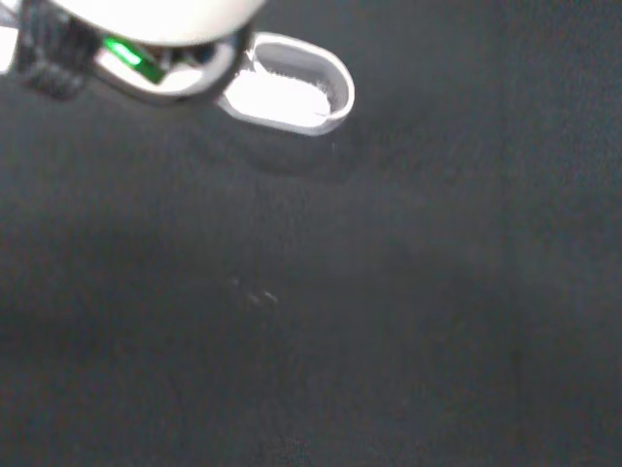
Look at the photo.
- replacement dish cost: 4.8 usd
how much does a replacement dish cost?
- 4.8 usd
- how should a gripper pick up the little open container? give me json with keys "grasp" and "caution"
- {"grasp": "pinch the long sides gently near the middle", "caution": "keep it level in case there is something inside"}
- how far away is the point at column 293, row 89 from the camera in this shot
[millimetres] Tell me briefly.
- 249 mm.
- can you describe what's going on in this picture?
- a mostly empty dark surface fills the view, with a few faint pale marks on it. near the top there's a small pale open container with rounded ends, right beside part of a white and black device that has a glowing green spot.
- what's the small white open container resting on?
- it's resting on a dark, nearly black surface.
